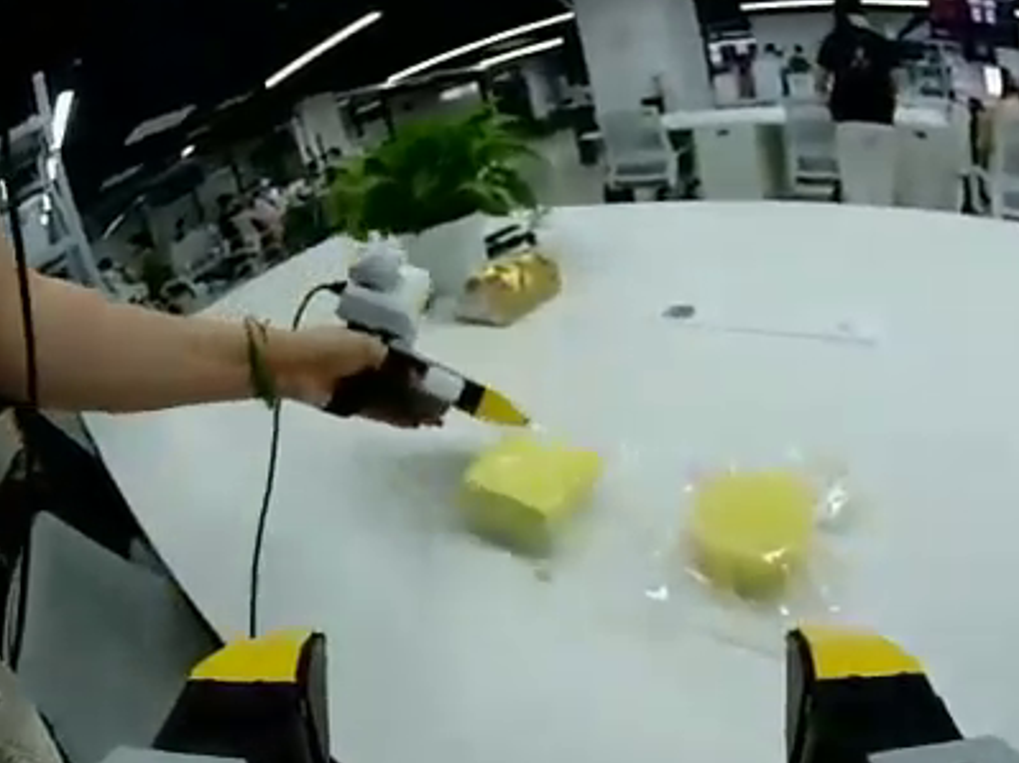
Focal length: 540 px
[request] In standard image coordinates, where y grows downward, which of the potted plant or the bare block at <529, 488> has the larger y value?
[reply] the bare block
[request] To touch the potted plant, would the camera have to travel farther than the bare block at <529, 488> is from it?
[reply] yes
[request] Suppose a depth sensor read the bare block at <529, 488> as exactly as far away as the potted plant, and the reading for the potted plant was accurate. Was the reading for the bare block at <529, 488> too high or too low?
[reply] too high
